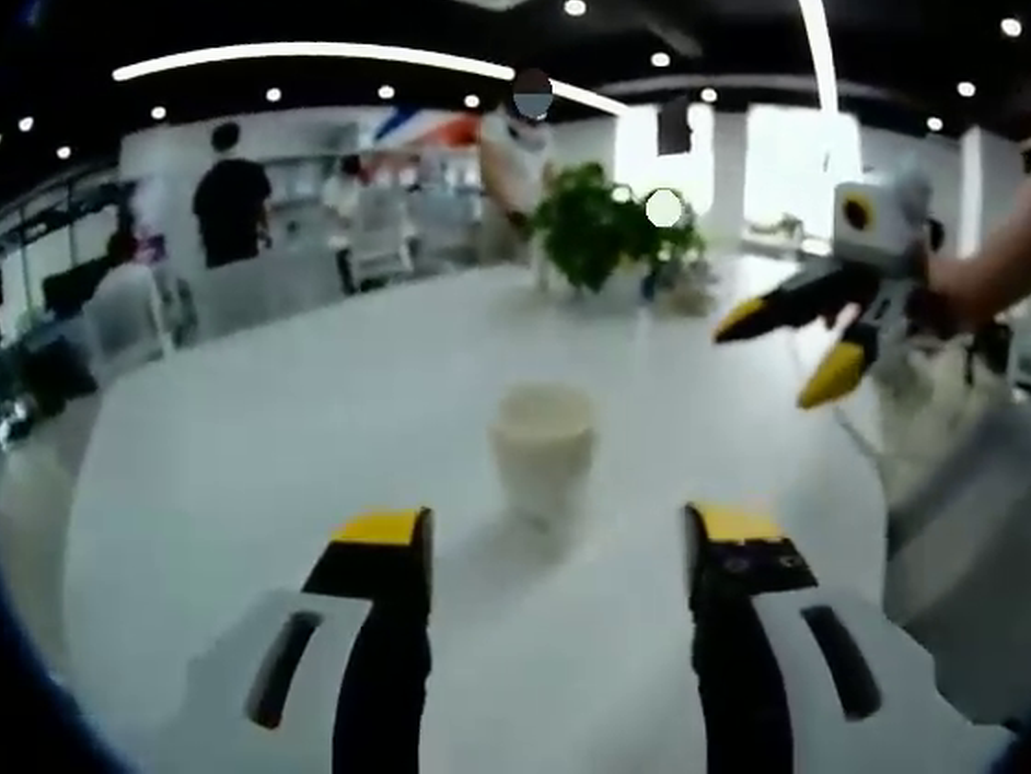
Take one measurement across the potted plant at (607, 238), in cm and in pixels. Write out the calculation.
Real size ≈ 31.1 cm
Endpoints: (542, 204), (666, 269)
Size in the image = √((666 - 542)² + (269 - 204)²) = 140 px
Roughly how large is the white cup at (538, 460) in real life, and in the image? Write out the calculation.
Real size ≈ 9.7 cm
Endpoints: (529, 520), (551, 384)
Size in the image = √((551 - 529)² + (520 - 384)²) = 138 px
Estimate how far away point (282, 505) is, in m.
0.275
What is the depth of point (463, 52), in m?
3.519
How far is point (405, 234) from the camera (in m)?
2.775
